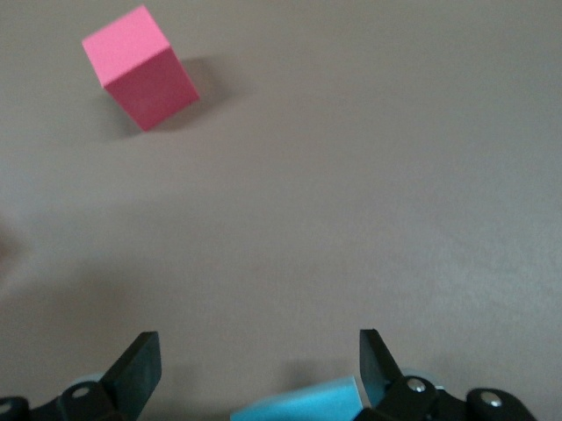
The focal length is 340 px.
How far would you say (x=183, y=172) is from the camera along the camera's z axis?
0.279 metres

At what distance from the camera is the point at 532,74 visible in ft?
0.835

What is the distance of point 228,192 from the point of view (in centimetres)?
26.5

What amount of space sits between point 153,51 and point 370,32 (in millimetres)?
186

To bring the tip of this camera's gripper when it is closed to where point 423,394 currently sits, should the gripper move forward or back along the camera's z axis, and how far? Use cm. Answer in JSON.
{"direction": "back", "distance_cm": 6.5}

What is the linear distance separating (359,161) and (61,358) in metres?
0.257

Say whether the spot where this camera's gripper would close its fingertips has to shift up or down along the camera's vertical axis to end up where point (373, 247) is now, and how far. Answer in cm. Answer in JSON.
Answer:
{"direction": "up", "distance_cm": 3.6}

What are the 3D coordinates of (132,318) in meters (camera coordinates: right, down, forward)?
(-0.107, 0.076, 0.240)

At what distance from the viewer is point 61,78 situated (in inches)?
13.78

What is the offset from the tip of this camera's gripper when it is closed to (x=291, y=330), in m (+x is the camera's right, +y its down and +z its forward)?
(0.016, 0.016, 0.054)

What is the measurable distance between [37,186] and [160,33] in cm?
17.6

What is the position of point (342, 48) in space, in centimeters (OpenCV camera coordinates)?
(5.2, -14.5, 29.9)

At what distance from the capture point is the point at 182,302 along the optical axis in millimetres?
238

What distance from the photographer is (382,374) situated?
0.114 meters

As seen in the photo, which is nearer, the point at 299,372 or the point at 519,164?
the point at 299,372

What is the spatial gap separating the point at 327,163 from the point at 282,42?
138 millimetres

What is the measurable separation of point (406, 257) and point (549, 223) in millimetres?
91

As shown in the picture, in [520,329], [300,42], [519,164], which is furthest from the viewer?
[300,42]

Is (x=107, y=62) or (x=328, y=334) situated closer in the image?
(x=328, y=334)

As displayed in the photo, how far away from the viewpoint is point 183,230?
25.9 centimetres

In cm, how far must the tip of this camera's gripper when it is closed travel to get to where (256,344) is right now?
6.0

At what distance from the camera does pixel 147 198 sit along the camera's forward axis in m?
0.276

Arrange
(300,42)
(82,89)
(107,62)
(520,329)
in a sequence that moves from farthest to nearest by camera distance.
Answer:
(82,89)
(300,42)
(107,62)
(520,329)

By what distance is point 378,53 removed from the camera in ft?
0.950

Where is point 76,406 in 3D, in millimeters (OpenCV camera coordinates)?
(-59, 56, 96)

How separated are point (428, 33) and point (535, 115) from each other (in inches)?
4.34

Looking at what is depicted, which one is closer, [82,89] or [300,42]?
[300,42]
